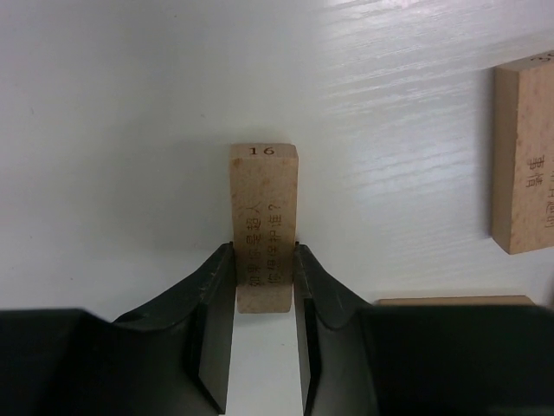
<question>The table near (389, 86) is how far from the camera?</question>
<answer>That's 0.121 meters.</answer>
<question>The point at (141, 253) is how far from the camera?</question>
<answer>That's 0.156 meters.</answer>
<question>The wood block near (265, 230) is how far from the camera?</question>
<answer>That's 0.130 meters.</answer>
